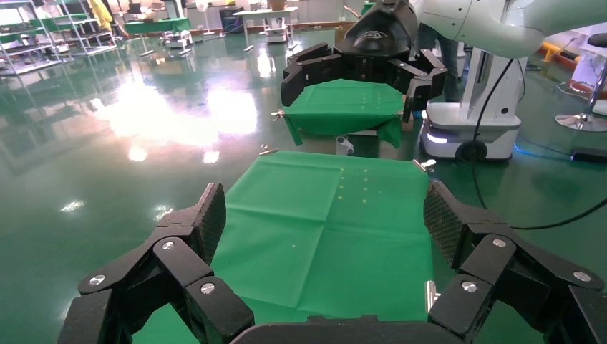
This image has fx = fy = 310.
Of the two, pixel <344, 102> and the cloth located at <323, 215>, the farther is pixel <344, 102>.
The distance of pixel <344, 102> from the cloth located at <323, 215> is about 53.2 inches.
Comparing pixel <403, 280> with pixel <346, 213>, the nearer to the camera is pixel <403, 280>.
